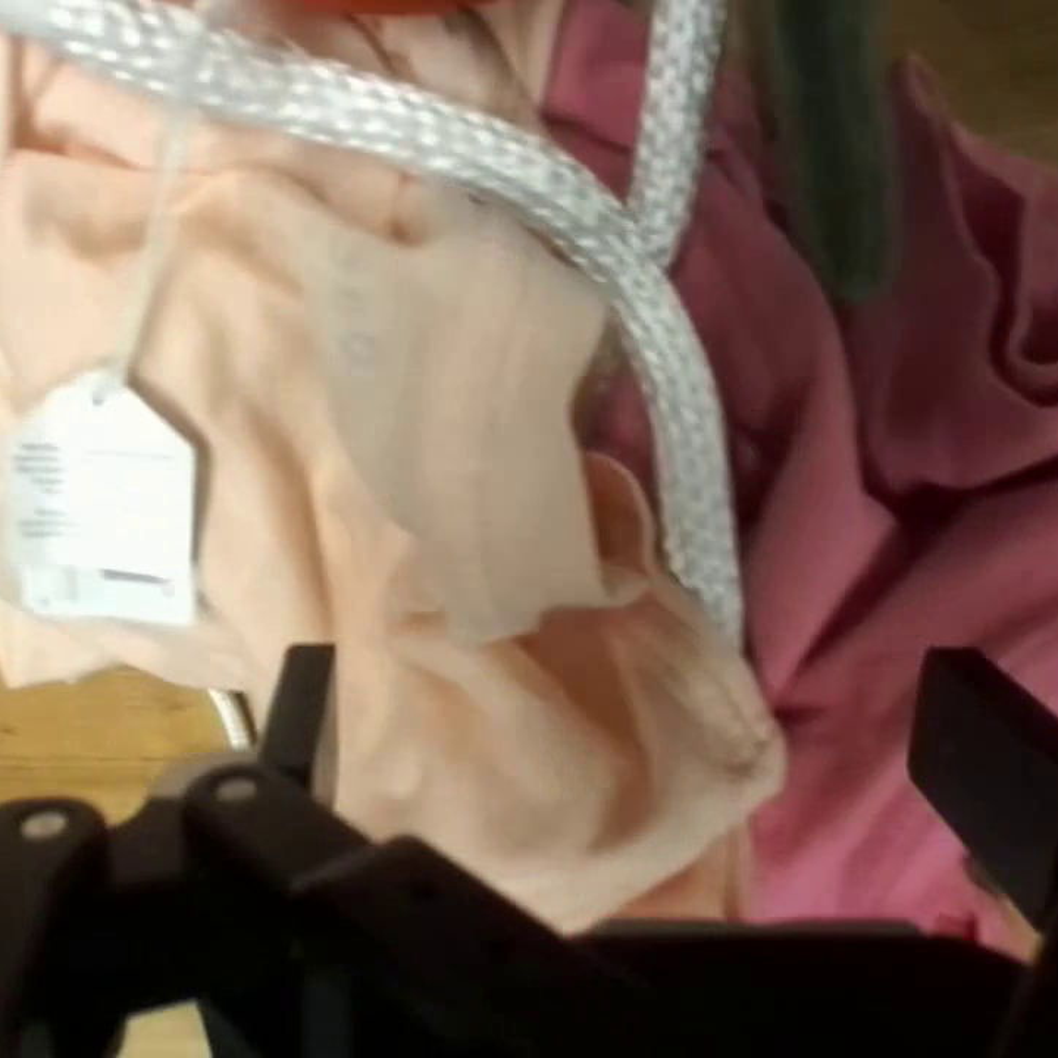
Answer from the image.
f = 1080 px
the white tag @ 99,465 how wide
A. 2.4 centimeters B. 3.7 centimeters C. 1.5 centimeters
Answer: B
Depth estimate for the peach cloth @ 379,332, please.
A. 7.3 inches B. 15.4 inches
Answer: A
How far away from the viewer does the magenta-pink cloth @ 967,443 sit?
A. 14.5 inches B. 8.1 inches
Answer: B
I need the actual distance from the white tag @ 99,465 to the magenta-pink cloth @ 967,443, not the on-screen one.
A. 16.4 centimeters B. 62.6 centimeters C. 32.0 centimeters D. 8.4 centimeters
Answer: A
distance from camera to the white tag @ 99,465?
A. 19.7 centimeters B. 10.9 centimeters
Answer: A
